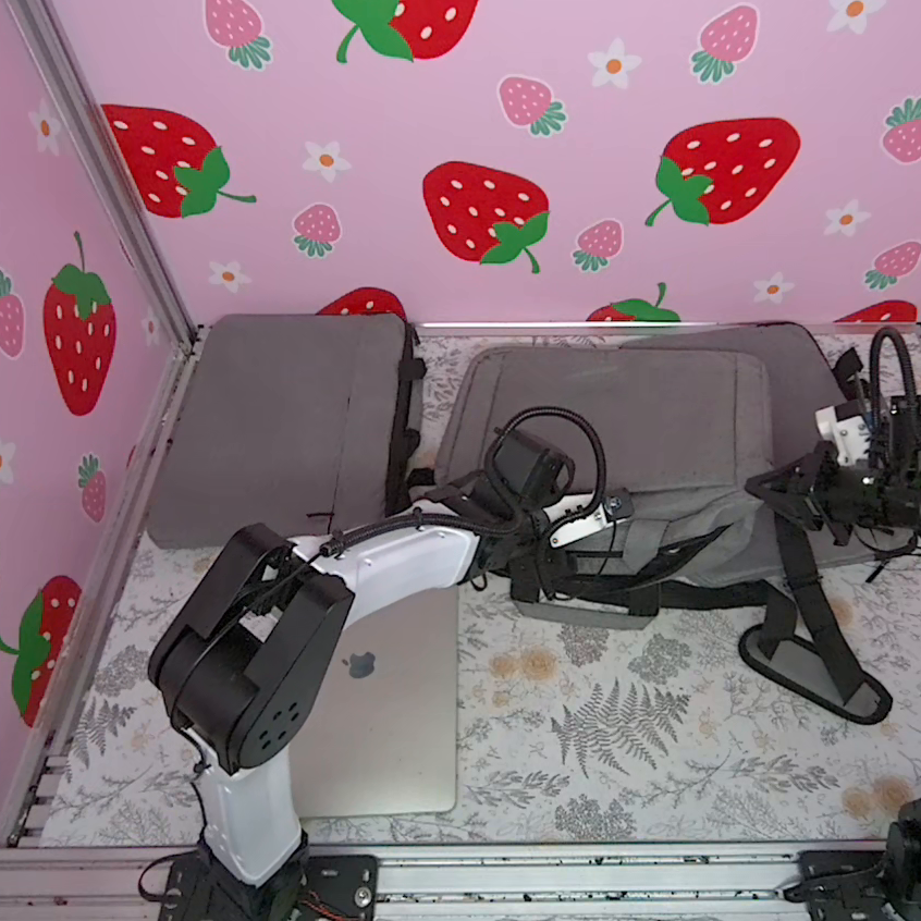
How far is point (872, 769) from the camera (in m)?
0.833
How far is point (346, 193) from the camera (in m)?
1.086
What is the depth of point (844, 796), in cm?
81.9
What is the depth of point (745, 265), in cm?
119.0
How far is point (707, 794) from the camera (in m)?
0.819
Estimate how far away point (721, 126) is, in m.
1.026
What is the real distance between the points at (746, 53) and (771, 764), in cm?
80.3
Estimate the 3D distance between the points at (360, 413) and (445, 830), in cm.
54.3
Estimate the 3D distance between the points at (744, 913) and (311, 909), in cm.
40.6
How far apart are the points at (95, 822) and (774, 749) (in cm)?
70.4
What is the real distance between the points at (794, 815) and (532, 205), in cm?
80.5
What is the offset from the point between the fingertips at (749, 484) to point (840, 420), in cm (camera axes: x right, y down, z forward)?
8.9, -7.1, -3.0
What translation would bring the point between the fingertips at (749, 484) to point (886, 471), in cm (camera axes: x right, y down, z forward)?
10.1, -2.3, -10.8
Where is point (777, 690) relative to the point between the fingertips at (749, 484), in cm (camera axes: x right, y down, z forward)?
3.4, 23.0, 0.8
